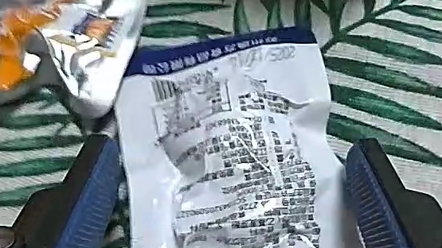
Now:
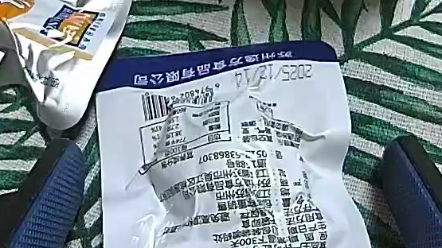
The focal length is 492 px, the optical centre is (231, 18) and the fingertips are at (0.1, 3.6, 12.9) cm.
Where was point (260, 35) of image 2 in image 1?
[258, 26]
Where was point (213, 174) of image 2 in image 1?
[218, 138]
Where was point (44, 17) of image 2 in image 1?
[71, 24]
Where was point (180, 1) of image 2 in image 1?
[188, 2]
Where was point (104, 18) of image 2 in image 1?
[124, 22]
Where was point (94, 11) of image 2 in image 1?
[114, 16]
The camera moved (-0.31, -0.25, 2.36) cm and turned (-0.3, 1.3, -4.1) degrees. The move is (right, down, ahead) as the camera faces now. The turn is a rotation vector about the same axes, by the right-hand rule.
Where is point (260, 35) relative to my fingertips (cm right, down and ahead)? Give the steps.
Match in image 1: (258, 26)
Lens distortion: too large to triangulate
Estimated depth: about 14.6 cm
Right of the camera = (x - centre x) * depth / focal length = (260 - 231) * 14.6 / 492 = 0.9 cm
Down from the camera = (y - centre y) * depth / focal length = (35 - 18) * 14.6 / 492 = 0.5 cm
From the fingertips = (right, down, depth) - fingertips = (0.9, 0.5, 14.6) - (0.1, 3.6, 12.9) = (0.8, -3.1, 1.7) cm
Would the fingertips close on that exact spot? no
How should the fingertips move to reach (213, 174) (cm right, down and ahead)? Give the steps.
Match in image 1: (218, 138)
Lens distortion: too large to triangulate
Estimated depth: about 10.8 cm
Right of the camera: about -0.4 cm
Down from the camera: about 3.6 cm
From the fingertips = (right, down, depth) - fingertips = (-0.4, 3.6, 10.8) - (0.1, 3.6, 12.9) = (-0.5, 0.0, -2.1) cm
Would the fingertips close on that exact spot? yes
